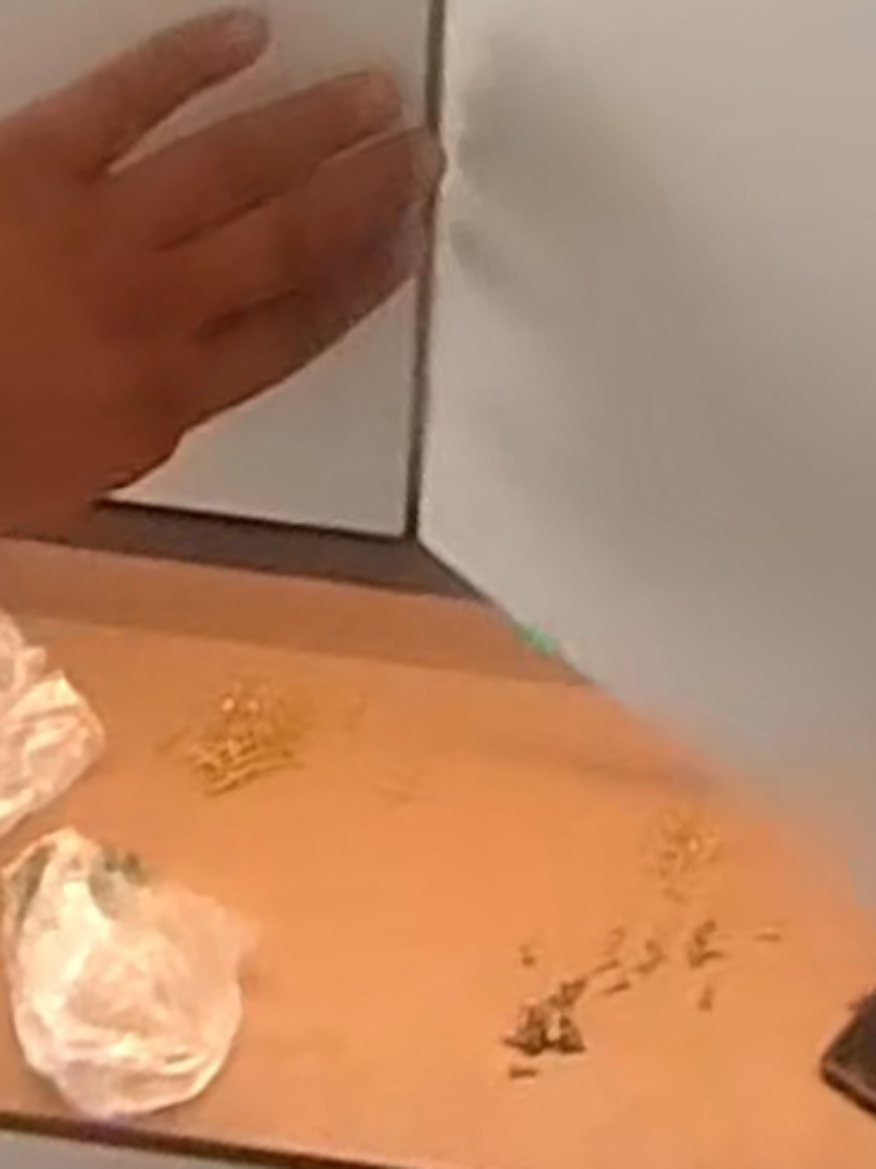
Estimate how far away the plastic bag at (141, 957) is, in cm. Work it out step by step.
Edges: (99, 840), (99, 1121)
True size ≈ 14.0 cm
Size in pixels = 1121 - 840 = 281 px
Focal length ≈ 1830 px
Depth = focal length × true size / size in pixels = 1830 × 14.0 / 281 = 91.2 cm
